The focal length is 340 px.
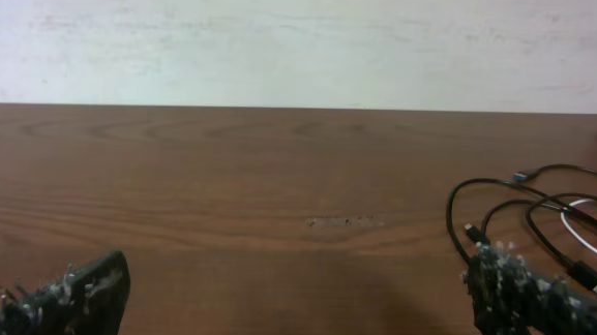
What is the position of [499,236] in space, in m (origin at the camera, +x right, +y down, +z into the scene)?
(0.205, 0.070, 0.346)

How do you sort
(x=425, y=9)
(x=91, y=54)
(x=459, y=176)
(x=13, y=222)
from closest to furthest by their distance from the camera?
(x=13, y=222)
(x=459, y=176)
(x=425, y=9)
(x=91, y=54)

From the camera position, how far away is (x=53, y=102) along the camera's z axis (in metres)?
0.613

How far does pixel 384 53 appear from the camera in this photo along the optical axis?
56.1 cm

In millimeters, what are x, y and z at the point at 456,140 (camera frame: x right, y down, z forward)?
(245, -42, 521)

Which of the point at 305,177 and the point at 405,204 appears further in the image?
the point at 305,177

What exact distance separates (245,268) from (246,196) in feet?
0.343

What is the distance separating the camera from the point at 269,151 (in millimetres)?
481

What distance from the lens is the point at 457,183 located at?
0.422 m

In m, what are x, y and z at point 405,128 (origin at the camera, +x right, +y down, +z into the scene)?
(0.174, -0.063, 0.549)

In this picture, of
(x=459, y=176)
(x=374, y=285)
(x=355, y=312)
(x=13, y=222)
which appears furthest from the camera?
(x=459, y=176)

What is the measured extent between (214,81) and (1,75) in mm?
387

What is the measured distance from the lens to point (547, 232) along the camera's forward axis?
0.351 metres

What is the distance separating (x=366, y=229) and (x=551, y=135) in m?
0.397

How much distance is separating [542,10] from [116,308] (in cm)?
67.4

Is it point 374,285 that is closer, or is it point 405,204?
point 374,285

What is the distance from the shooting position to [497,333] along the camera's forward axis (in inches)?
3.32

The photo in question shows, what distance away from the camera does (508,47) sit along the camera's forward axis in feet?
1.815

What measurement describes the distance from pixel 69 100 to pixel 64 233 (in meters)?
0.382

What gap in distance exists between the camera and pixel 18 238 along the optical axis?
0.328 meters

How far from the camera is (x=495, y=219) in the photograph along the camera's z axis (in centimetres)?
36.7

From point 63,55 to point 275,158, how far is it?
42.9 centimetres

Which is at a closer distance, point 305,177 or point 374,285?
point 374,285
